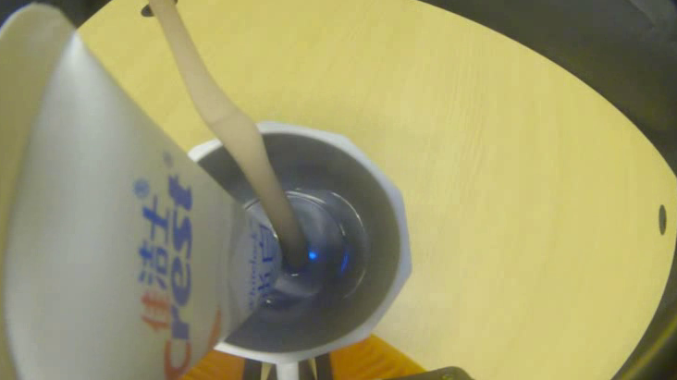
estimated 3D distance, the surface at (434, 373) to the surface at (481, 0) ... 51.6 cm.
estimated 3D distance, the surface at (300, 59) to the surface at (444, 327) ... 30.5 cm.
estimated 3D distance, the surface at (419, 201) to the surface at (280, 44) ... 21.9 cm.
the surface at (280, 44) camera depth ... 27.0 cm.
